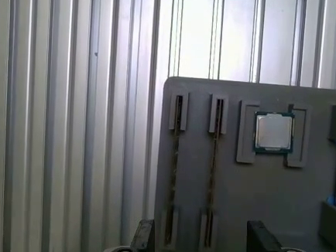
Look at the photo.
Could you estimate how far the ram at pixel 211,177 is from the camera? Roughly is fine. Estimated at 0.29 m.
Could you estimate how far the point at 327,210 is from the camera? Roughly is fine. Estimated at 0.27 m.
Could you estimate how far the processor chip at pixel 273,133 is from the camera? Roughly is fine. Estimated at 0.27 m.
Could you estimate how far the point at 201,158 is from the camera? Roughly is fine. Estimated at 0.29 m.
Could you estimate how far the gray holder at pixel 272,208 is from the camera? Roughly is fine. Estimated at 0.29 m.
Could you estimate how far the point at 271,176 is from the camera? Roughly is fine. Estimated at 0.29 m.
